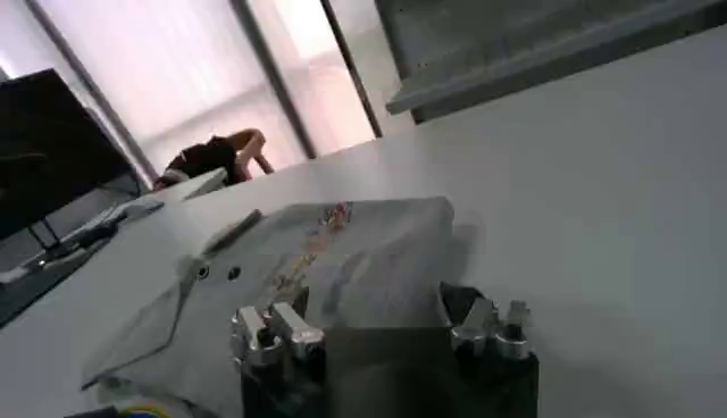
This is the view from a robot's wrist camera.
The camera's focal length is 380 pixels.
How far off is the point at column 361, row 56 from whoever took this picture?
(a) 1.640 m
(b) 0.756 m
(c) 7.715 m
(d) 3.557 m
(a)
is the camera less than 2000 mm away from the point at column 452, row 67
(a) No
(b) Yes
(b)
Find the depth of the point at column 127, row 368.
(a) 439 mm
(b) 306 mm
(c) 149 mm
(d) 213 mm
(b)
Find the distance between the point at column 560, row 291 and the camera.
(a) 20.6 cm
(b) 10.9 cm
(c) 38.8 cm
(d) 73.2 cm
(a)
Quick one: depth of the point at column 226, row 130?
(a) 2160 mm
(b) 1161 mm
(a)
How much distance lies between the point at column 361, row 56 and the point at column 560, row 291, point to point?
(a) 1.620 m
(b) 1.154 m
(a)
